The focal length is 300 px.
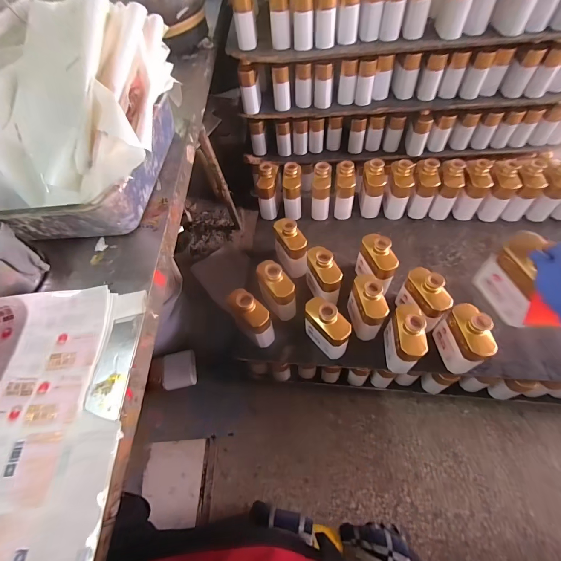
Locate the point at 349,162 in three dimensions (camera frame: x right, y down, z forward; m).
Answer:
(0.196, -0.335, 0.859)

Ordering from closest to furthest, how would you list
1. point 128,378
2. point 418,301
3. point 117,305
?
point 128,378 < point 117,305 < point 418,301

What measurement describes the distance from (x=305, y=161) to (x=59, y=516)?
116.1 centimetres

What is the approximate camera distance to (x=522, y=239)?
441 millimetres

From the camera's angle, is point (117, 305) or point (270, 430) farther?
point (270, 430)

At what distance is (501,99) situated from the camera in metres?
0.989

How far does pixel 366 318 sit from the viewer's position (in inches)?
26.31

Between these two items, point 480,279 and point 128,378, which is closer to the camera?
point 128,378

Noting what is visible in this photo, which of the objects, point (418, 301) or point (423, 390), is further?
point (423, 390)

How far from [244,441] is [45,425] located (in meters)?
0.620

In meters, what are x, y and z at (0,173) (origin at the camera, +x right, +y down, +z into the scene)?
(-0.499, -0.191, 0.537)

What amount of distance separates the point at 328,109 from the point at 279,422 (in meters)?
1.032

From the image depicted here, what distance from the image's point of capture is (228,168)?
1.515 m

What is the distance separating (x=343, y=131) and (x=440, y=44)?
0.353m

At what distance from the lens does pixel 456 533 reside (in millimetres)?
763

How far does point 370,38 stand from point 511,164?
0.535 m

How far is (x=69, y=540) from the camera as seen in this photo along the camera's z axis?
1.060ft

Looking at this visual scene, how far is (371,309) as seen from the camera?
65.7 centimetres

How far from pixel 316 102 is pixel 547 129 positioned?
82.4cm

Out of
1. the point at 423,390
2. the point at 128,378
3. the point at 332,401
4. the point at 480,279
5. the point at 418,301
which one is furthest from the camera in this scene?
the point at 332,401

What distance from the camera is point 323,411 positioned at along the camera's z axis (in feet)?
3.038

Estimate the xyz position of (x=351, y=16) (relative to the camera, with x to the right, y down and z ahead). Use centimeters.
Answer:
(19.5, -72.5, 83.0)

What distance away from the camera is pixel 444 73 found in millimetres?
943
